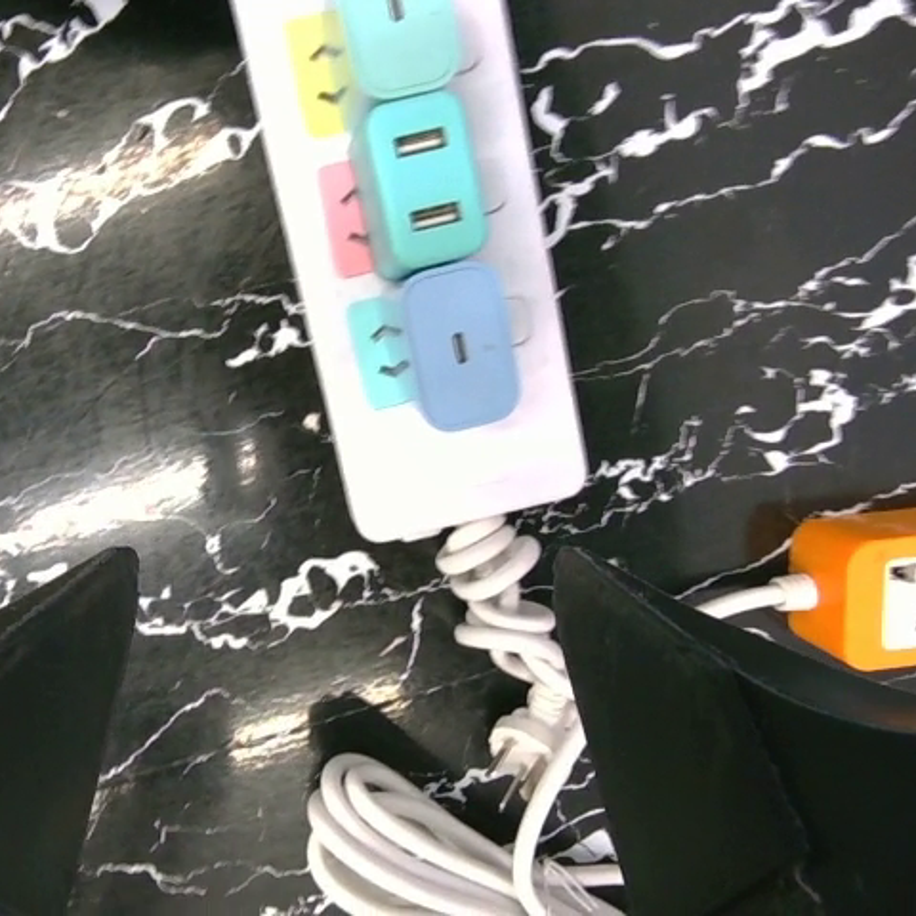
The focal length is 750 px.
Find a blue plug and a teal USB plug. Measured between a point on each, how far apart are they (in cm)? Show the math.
Blue plug: at (455, 310), depth ~ 19.2 cm
Teal USB plug: at (413, 153), depth ~ 18.3 cm
Gap in the image plane ~ 3.9 cm
Depth gap = 19.2 - 18.3 = 0.9 cm
Straight-line distance = sqrt(gap in the image plane**2 + depth gap**2) = sqrt(3.9**2 + 0.9**2) = 4.0 cm
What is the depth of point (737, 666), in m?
0.09
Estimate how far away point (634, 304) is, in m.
0.27
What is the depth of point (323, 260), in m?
0.23
